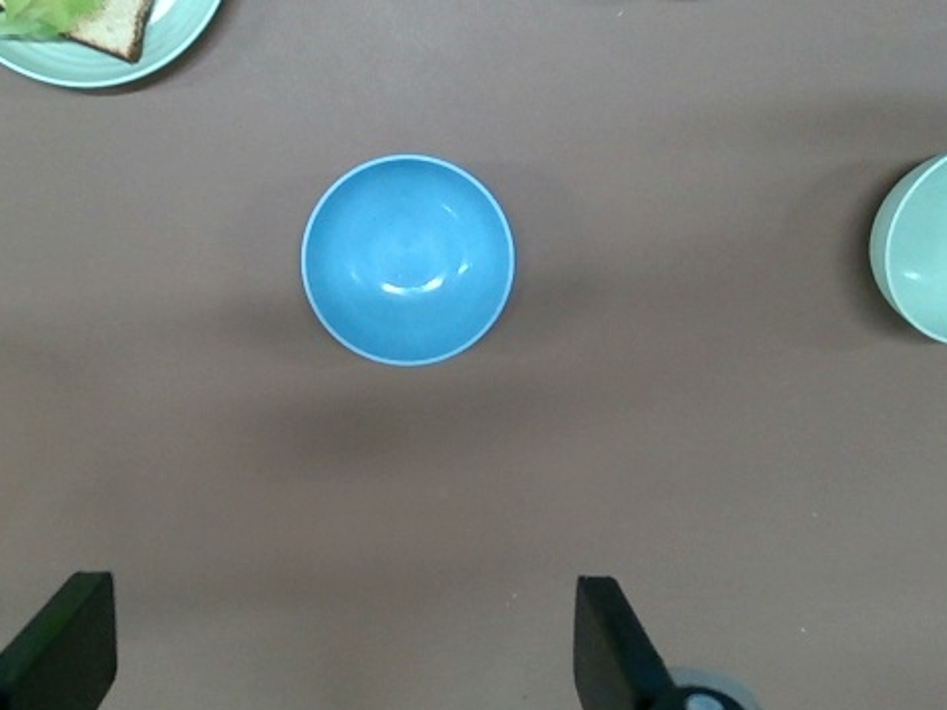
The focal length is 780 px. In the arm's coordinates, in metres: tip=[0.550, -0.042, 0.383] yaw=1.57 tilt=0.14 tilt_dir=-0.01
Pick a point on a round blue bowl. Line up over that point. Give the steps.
Round blue bowl: pixel (407, 240)
Spot straight below the gripper: (383, 264)
Error right in the image ≈ 0.017 m
Error up in the image ≈ 0.016 m
Image right, in the arm's axes = (cos(yaw), sin(yaw)) = (cos(1.57), sin(1.57)) = (0.001, 1.000)
Image up, in the arm's axes = (-sin(yaw), cos(yaw)) = (-1.000, 0.001)
Move = error right × image right + error up × image up = 0.017 × (0.001, 1.000) + 0.016 × (-1.000, 0.001) = (-0.016, 0.017) m
Target = tip + move = (0.550, -0.042) + (-0.016, 0.017) = (0.534, -0.025) m
Distance to move = √((-0.016)² + 0.017²) = 0.023 m
Lined up already (within 0.02 m)? 0.023 ≥ 0.02, so no
